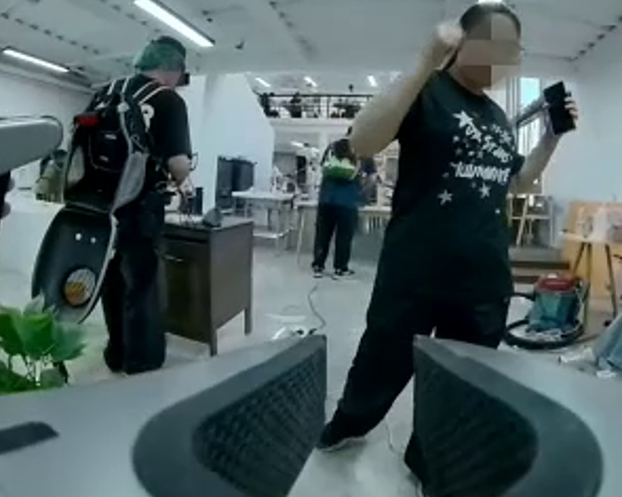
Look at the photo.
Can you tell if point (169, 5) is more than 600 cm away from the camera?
no
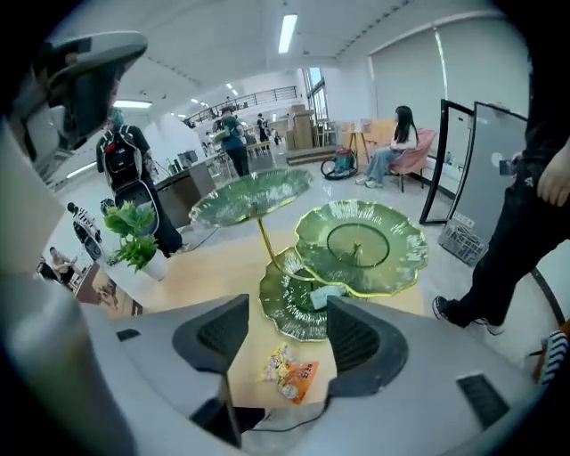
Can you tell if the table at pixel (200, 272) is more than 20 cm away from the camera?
yes
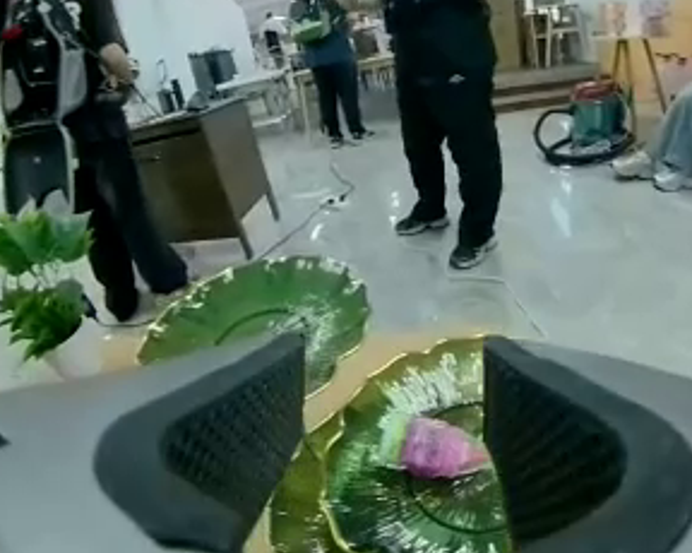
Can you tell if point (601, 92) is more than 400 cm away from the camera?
no
